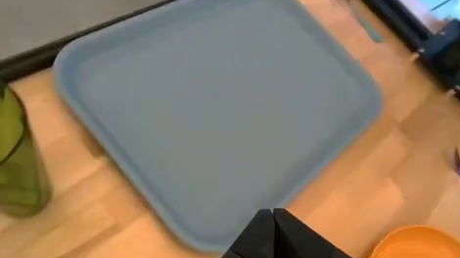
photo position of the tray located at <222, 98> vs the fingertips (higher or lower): Higher
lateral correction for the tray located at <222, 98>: Left
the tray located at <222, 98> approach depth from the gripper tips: 396 mm
